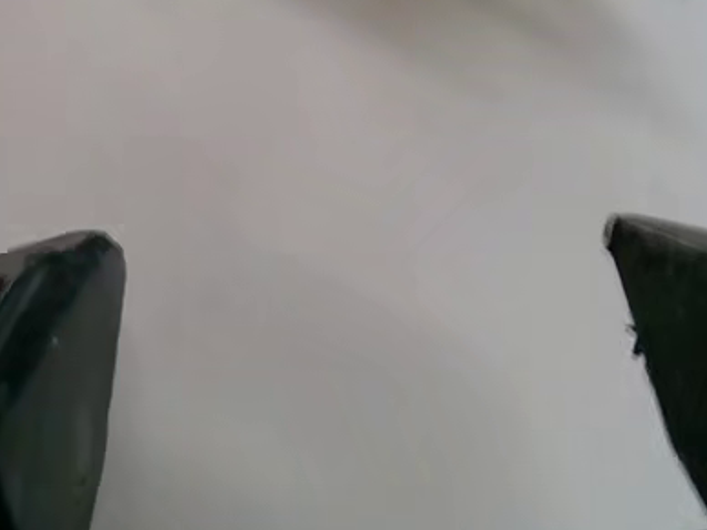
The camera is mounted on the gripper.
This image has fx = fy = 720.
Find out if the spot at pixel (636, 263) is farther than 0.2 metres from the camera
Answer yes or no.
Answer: No.
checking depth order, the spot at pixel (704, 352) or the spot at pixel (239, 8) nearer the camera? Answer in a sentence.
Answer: Between the spot at pixel (704, 352) and the spot at pixel (239, 8), the one closer to the camera is the spot at pixel (704, 352).
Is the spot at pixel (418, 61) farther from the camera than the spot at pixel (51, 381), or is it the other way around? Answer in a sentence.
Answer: Comparing the spot at pixel (418, 61) with the spot at pixel (51, 381), the object at greater depth is the spot at pixel (418, 61).
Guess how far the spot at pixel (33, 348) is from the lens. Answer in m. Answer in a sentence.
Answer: The distance between the lens and the spot at pixel (33, 348) is 0.064 metres.
